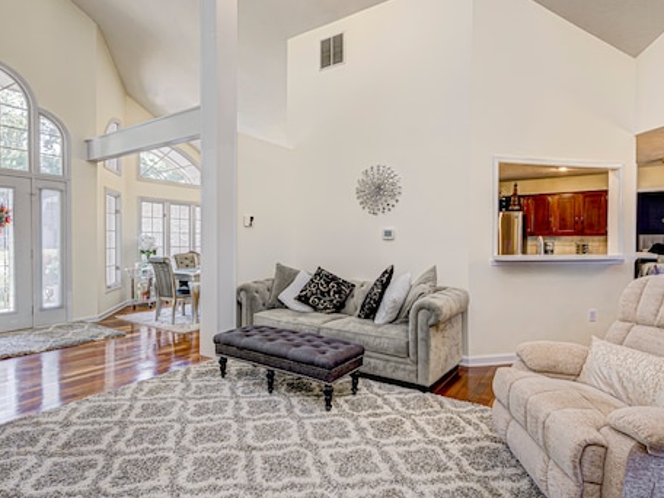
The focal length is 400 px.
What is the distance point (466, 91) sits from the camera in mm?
3806

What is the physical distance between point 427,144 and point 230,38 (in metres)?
2.32

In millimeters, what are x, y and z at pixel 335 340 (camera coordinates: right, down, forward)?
(35, 750, 3304)

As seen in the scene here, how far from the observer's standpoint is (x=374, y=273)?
4.47 metres

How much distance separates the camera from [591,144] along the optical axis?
4.08 metres

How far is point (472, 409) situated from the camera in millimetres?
2820

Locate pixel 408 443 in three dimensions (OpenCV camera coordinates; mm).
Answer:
(457, 1155, 2367)

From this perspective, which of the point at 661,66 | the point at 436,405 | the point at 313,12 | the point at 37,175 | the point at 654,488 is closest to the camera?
the point at 654,488

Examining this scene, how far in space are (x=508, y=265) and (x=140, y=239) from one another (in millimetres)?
6811

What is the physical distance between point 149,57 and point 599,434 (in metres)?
7.51

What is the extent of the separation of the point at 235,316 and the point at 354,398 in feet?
5.79

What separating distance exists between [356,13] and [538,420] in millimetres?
4555

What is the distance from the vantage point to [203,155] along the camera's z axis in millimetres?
4215

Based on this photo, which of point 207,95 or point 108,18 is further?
point 108,18

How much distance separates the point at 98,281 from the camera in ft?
20.9

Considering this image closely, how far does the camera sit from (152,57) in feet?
21.6

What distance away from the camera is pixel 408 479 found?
6.55ft

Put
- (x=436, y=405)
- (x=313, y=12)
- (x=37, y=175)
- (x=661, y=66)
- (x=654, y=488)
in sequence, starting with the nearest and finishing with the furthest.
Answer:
(x=654, y=488)
(x=436, y=405)
(x=661, y=66)
(x=313, y=12)
(x=37, y=175)

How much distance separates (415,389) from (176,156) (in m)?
7.62

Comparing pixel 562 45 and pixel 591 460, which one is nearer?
pixel 591 460

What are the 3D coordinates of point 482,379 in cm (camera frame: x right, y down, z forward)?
(133, 115, 349)

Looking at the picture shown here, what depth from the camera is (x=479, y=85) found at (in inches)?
150

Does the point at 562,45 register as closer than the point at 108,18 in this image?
Yes
